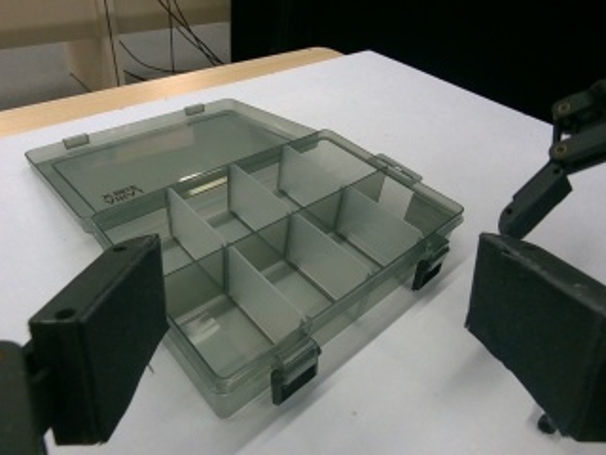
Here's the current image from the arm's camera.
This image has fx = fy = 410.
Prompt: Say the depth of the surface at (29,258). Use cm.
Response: 24.7

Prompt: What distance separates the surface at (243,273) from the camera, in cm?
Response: 21.7

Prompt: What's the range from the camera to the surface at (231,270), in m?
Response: 0.226

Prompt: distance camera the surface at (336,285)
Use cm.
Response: 24.6

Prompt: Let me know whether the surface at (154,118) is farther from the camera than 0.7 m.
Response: No

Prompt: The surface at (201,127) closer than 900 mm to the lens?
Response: Yes

